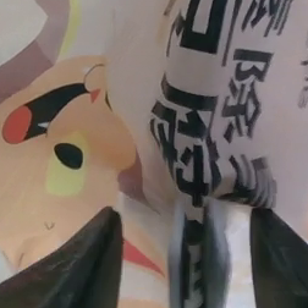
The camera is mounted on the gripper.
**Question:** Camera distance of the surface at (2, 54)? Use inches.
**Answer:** About 7.3 inches.

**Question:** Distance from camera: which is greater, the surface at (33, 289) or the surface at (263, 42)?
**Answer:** The surface at (263, 42).

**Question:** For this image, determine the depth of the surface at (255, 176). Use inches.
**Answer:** About 5.3 inches.

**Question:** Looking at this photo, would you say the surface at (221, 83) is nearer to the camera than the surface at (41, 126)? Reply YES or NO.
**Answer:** YES.

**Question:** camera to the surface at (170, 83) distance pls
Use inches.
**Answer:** About 4.8 inches.

